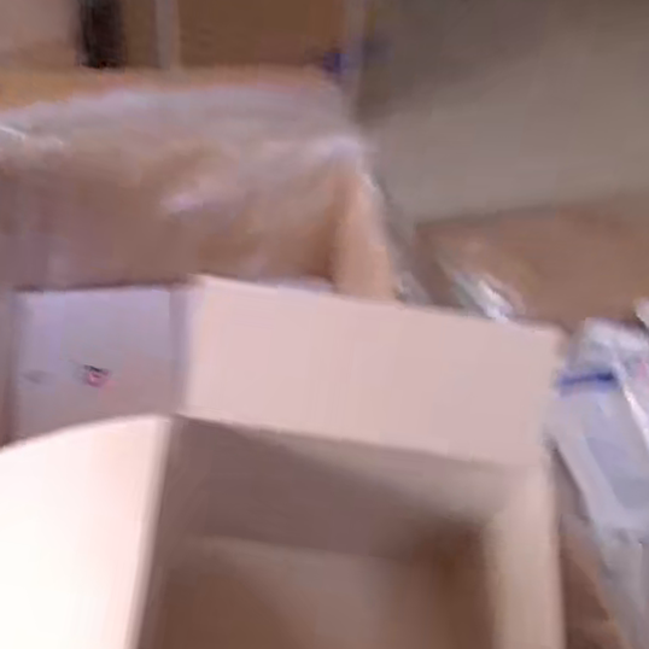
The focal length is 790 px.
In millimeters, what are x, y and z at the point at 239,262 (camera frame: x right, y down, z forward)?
(-111, -71, 1039)

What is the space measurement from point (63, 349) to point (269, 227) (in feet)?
0.99

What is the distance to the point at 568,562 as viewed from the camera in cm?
60.2

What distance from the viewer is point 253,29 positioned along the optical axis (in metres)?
1.64

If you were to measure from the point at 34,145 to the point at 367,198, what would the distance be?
0.35 metres

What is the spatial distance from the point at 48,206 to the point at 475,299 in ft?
1.56

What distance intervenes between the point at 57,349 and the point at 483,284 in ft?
1.76

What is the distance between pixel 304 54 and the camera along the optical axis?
1.69 meters

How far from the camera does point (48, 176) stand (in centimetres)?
87.4

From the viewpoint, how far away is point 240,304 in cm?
91.0

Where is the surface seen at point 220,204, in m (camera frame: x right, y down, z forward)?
(-0.127, -0.133, 0.978)

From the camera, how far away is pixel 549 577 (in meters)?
0.39

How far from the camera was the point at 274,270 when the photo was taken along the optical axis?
104.5 cm

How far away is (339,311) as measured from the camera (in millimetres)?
860

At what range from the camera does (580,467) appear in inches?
26.32

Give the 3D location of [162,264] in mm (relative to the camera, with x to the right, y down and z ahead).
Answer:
(-208, -70, 1024)
